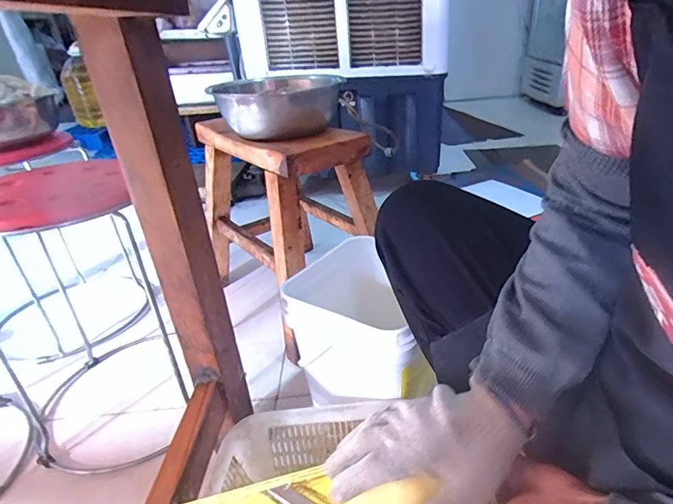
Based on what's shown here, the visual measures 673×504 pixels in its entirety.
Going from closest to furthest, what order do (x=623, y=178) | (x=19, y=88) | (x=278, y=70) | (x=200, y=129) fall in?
(x=623, y=178), (x=19, y=88), (x=200, y=129), (x=278, y=70)

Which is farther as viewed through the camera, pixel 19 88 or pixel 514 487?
pixel 19 88

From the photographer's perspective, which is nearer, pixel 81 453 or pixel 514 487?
pixel 514 487

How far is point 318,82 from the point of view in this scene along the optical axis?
0.970 meters

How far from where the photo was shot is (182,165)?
1.783 feet

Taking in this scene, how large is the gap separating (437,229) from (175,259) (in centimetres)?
32.4

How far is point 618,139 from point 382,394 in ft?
1.686

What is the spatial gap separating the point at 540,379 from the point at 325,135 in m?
0.664

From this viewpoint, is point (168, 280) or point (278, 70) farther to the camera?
point (278, 70)

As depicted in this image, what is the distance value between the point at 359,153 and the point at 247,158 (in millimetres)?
234

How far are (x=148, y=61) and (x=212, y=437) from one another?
0.481 m

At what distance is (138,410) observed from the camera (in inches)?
33.88

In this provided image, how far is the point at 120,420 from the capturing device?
32.93 inches

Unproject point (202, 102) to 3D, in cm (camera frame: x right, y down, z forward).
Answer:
(-64.9, -73.6, 217.3)

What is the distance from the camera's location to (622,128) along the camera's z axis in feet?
0.852

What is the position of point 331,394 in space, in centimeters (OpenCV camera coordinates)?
(-0.6, 24.5, 73.7)

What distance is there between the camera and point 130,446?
777 mm

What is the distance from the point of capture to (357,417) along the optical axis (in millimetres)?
640

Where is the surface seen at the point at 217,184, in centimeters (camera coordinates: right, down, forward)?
(-28.7, -16.6, 108.7)

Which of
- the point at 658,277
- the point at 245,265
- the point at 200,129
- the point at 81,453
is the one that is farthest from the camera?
the point at 245,265

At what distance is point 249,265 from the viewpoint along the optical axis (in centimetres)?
134.2

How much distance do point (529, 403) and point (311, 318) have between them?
38.9cm

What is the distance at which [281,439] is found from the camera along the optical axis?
0.662 m
